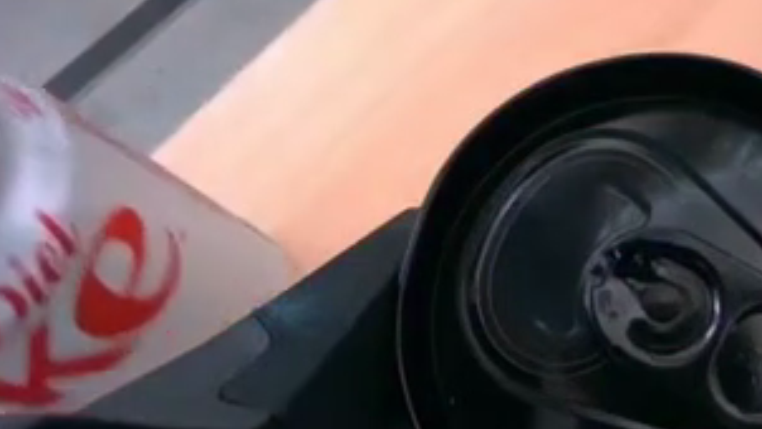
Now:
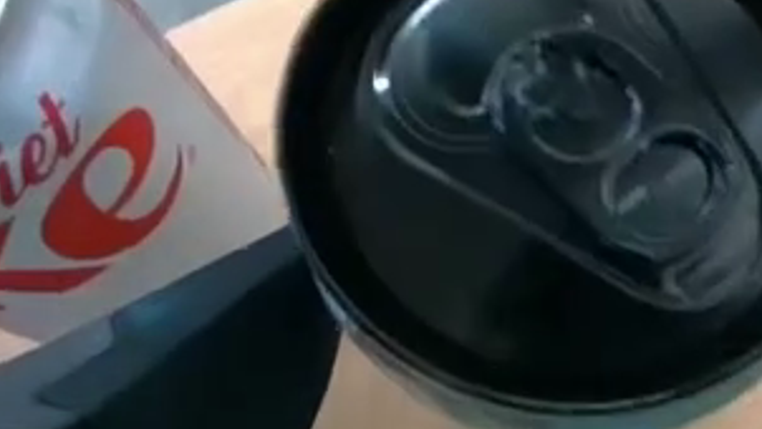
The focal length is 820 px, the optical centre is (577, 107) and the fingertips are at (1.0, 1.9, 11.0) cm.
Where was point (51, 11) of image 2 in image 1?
[30, 151]
